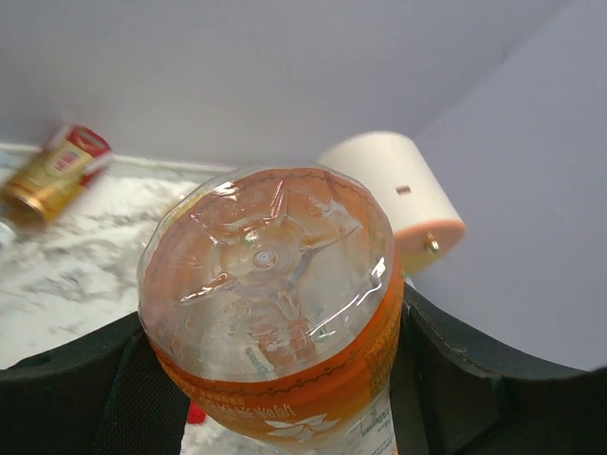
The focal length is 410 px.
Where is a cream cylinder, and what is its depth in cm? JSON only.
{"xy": [391, 180], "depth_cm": 57.4}
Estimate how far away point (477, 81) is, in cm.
81.2
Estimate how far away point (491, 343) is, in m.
0.086
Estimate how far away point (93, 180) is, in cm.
57.2
